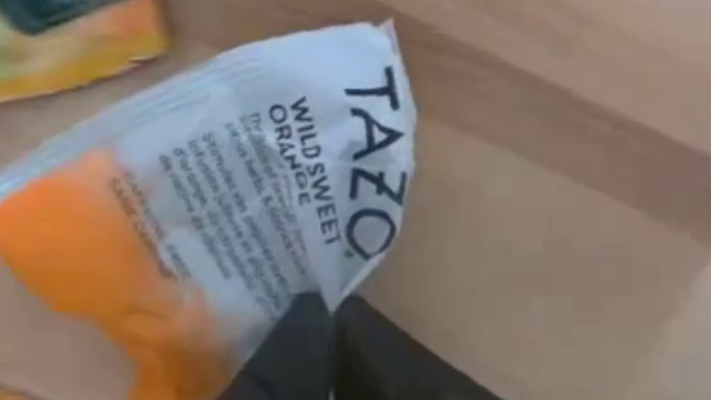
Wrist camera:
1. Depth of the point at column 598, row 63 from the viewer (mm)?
105 millimeters or so.
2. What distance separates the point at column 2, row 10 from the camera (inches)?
It's 3.7 inches away.
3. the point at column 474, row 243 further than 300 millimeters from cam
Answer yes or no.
no
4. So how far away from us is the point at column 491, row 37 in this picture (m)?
About 0.104 meters from the camera.
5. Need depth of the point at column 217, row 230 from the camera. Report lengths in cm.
Looks like 10.1 centimeters.
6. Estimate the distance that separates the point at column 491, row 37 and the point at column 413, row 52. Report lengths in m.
About 0.013 meters apart.
